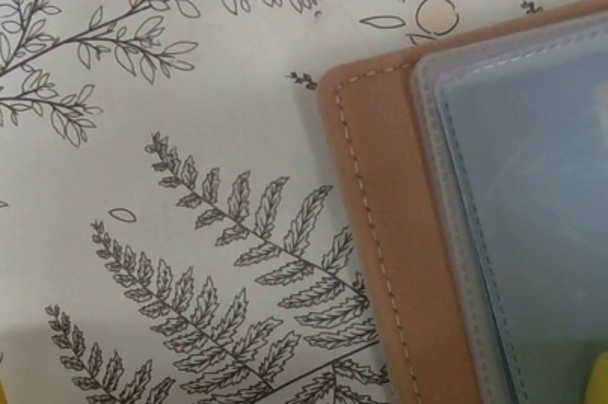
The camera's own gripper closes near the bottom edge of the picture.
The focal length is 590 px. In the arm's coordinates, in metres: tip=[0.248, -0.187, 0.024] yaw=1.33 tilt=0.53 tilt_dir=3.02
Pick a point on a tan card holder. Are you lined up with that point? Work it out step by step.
Tan card holder: at (367, 104)
Spot straight below the gripper: (300, 369)
Error right in the picture ≈ 0.013 m
Error up in the picture ≈ 0.047 m
Picture right, in the arm's axes = (cos(yaw), sin(yaw)) = (cos(1.33), sin(1.33)) = (0.238, 0.971)
Picture up, in the arm's axes = (-sin(yaw), cos(yaw)) = (-0.971, 0.238)
Move = error right * picture right + error up * picture up = 0.013 * (0.238, 0.971) + 0.047 * (-0.971, 0.238) = (-0.043, 0.024) m
New position = tip + move = (0.248, -0.187) + (-0.043, 0.024) = (0.205, -0.163) m
Distance to move = sqrt((-0.043)^2 + 0.024^2) = 0.049 m
Lined up (within 0.02 m)? 0.049 >= 0.02, so no
